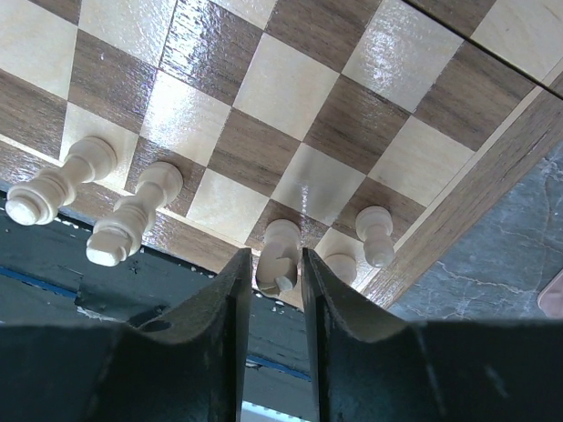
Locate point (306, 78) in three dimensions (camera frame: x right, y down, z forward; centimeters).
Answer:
(0.9, -4.8, 13.0)

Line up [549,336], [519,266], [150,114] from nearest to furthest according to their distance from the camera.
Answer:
[549,336] < [150,114] < [519,266]

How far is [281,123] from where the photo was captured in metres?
0.140

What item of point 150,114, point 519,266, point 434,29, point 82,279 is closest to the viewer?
point 434,29

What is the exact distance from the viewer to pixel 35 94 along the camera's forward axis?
5.63 inches

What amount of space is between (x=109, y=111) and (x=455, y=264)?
0.189 m

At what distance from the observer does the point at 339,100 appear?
0.133 m

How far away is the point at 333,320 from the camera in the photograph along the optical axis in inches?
3.06

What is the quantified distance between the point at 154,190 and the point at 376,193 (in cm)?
9.2

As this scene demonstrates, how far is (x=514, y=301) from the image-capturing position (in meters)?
0.209

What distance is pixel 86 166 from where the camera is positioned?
14.0 centimetres

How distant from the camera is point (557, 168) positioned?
165 millimetres

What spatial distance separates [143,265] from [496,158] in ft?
0.644

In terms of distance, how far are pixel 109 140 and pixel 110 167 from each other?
12mm

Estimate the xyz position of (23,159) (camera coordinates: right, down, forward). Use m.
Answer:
(-0.118, -0.023, 0.161)

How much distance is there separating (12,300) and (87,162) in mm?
170

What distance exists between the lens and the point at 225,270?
119 millimetres

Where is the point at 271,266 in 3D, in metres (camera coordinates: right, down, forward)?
(-0.004, 0.022, 0.143)

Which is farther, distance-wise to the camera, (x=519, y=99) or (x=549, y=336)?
(x=519, y=99)

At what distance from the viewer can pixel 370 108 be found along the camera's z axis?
133 mm

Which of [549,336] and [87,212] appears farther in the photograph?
[87,212]

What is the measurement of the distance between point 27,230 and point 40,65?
120 mm

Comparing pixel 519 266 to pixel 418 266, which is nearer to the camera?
pixel 418 266
